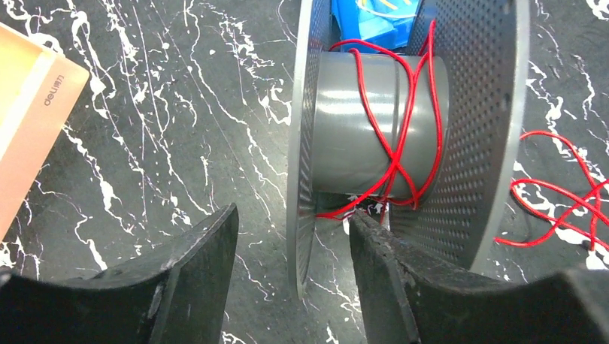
Compared with the point at (125, 146), is the grey perforated spool at pixel (352, 128) farther from the camera? (Y/N)

N

Let me know whether the point at (413, 155) is farther from the camera than 10 centimetres. (Y/N)

Y

Who's closer to the camera, the point at (230, 224) or the point at (153, 95)?

the point at (230, 224)

Give the range difference of the point at (108, 86) relative to the point at (608, 184).

4.6 centimetres

